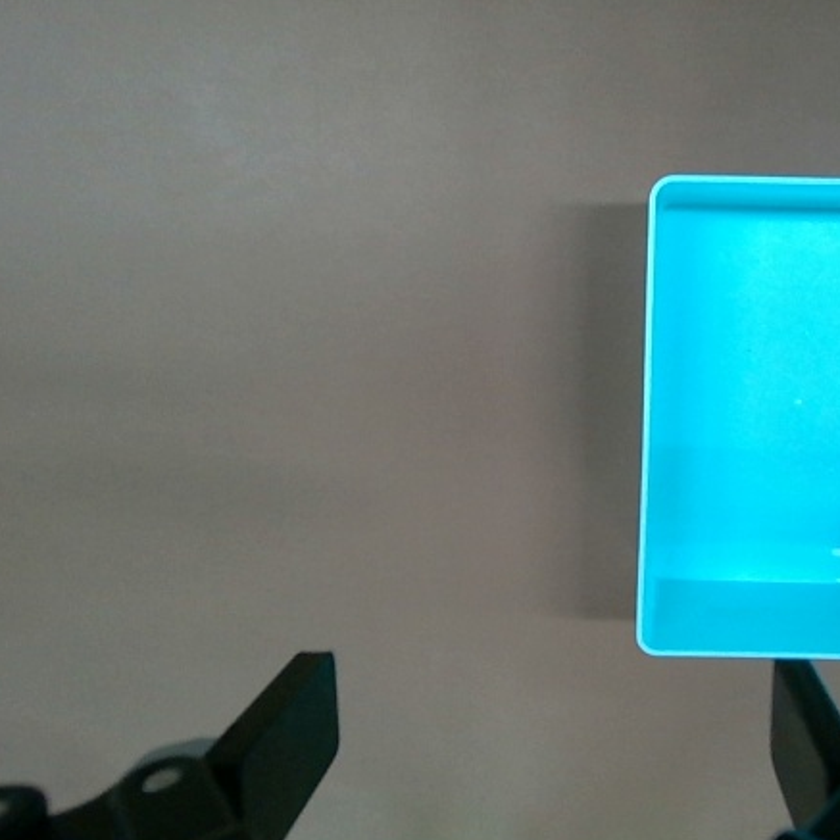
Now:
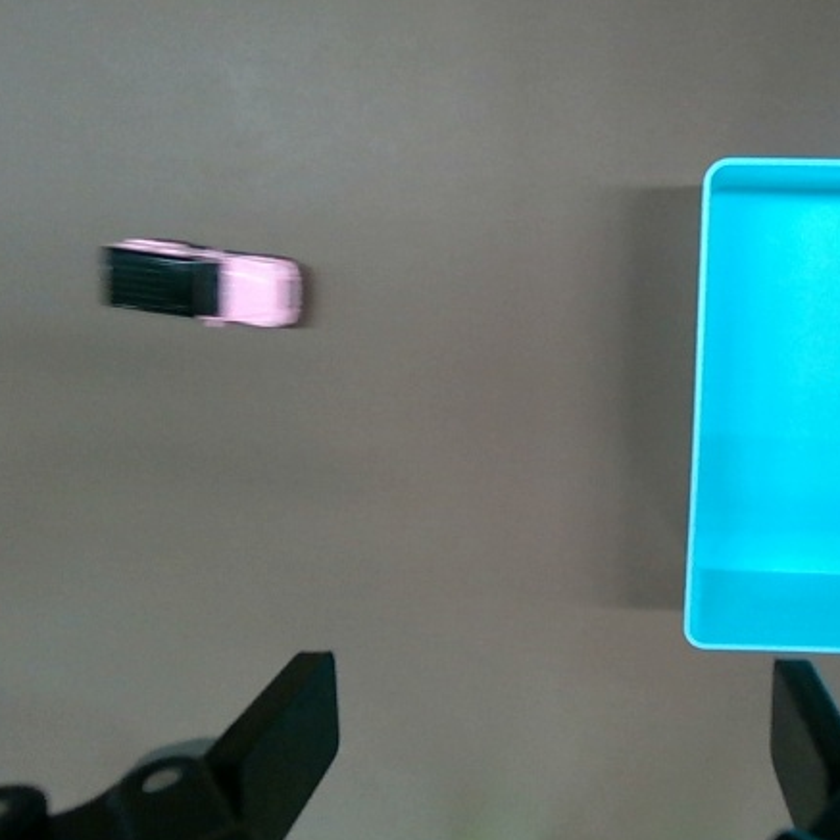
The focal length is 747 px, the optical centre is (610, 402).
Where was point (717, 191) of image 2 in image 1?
[665, 207]
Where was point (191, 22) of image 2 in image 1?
[149, 40]
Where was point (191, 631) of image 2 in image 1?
[146, 647]
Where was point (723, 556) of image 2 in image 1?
[677, 565]
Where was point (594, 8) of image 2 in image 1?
[546, 32]
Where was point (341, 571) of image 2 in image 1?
[298, 585]
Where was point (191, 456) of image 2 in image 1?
[147, 470]
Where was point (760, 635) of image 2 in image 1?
[714, 642]
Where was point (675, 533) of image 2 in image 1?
[631, 543]
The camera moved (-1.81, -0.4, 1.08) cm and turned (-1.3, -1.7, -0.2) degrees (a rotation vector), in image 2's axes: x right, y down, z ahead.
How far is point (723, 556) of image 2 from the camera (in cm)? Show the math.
Match in image 1: (677, 565)
Lens distortion: small
Without the rotation = (677, 565) rotated by (1.3, 1.7, 0.2) degrees = (699, 548)
Shift in x = 699 − 723 = -24 px
Pixels from centre = 699 − 610 = 89 px
Depth = (focal length × move right − pixels from centre × move ahead) ÷ shift = (747 × (-1.81) − 89 × 1.08) ÷ (-24) = (-1352.07 − 96.12) ÷ (-24) = -1448.19 ÷ (-24) = 60.3 cm
